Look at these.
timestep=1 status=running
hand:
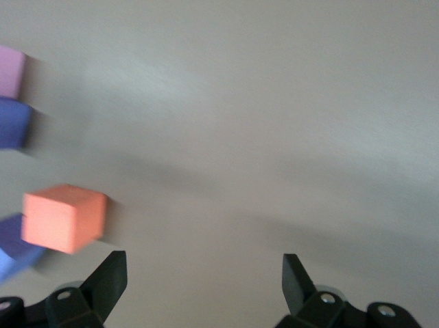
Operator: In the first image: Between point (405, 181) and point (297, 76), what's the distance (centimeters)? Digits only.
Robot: 17.2
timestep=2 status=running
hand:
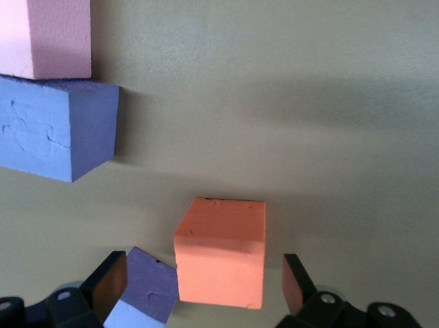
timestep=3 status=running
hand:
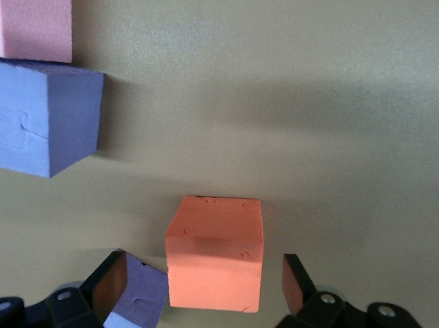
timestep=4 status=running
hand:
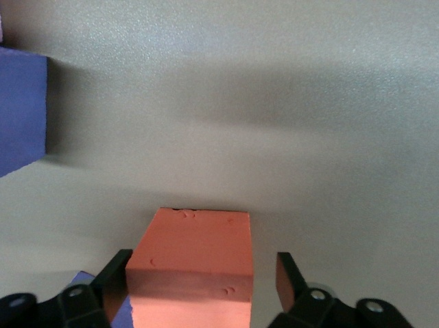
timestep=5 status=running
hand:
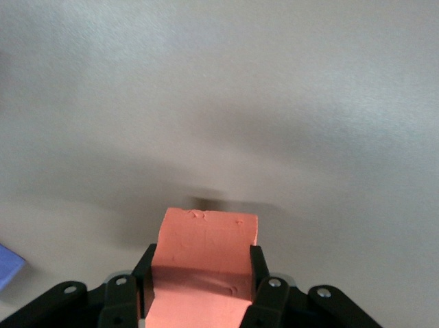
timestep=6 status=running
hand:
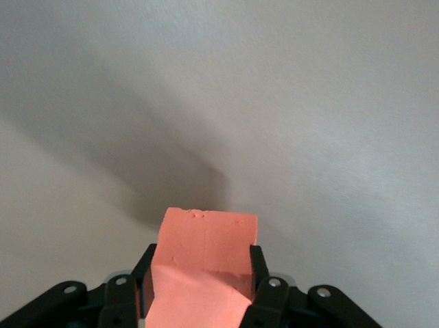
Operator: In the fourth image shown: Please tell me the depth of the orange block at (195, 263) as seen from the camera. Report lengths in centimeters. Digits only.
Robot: 13.1
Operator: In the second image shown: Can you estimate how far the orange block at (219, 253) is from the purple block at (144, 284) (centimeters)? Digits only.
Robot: 9.8
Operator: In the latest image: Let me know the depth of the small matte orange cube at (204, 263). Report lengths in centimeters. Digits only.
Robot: 13.4
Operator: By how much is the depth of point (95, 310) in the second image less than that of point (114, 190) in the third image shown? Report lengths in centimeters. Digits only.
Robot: 11.1
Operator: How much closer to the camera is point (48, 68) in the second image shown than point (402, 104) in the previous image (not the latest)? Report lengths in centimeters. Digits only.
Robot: 3.3
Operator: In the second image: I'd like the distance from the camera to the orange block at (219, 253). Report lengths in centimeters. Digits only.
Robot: 18.1
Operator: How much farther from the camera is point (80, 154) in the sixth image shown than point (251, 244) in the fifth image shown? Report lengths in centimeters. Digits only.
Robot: 7.3
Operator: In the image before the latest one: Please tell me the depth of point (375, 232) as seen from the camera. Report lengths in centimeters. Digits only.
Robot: 23.4
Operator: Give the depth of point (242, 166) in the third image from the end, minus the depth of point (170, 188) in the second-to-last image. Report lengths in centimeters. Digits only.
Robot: -4.8
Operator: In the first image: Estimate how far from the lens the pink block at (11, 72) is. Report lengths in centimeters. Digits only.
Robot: 33.7
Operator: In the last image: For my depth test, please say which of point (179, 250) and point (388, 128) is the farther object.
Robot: point (388, 128)
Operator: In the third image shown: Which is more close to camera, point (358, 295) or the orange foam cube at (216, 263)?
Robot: orange foam cube at (216, 263)
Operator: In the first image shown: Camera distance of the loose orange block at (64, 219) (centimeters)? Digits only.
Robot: 30.1
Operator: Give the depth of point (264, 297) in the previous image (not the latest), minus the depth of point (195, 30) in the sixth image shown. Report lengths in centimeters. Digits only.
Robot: -8.9
